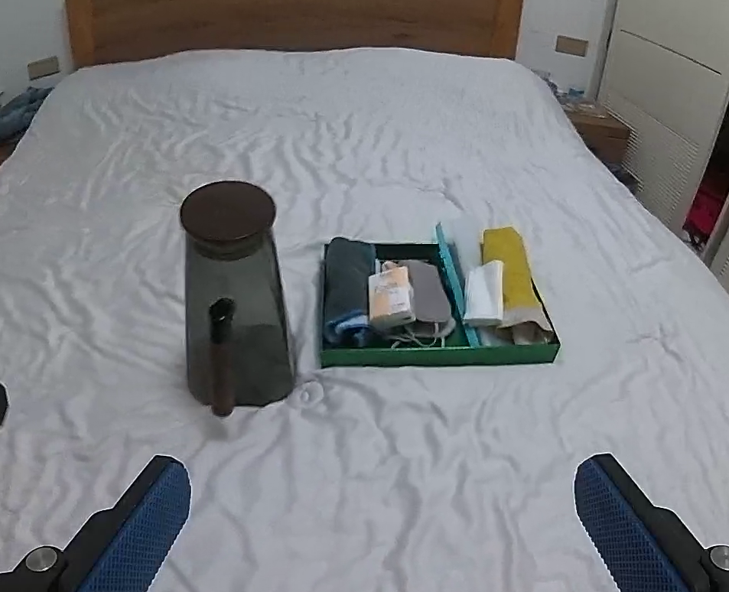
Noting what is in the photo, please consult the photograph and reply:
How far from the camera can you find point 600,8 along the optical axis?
5.514 feet

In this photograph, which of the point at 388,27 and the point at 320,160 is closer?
the point at 320,160

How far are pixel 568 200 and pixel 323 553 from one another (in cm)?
88.8

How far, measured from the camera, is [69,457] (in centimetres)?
45.2

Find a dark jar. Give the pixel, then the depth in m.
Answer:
(238, 306), 0.481 m

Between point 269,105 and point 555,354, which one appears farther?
point 269,105

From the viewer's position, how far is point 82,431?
1.584 feet

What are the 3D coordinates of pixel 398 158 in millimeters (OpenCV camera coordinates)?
(79, -325, 1093)

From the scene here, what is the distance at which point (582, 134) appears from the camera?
1.76m

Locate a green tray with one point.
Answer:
(437, 353)

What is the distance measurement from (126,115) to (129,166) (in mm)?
345

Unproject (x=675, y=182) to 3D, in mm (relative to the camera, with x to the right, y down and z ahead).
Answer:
(1164, -446, 1483)

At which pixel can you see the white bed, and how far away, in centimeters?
[452,551], 39.8 centimeters

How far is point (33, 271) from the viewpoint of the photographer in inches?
28.69

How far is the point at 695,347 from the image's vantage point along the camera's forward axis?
617mm

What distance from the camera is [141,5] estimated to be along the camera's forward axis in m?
1.42

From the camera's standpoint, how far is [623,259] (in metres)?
0.80

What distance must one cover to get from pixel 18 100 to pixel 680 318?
239.6cm

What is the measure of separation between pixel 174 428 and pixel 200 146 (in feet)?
2.85

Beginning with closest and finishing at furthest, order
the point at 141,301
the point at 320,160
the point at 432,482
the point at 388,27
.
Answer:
the point at 432,482
the point at 141,301
the point at 320,160
the point at 388,27
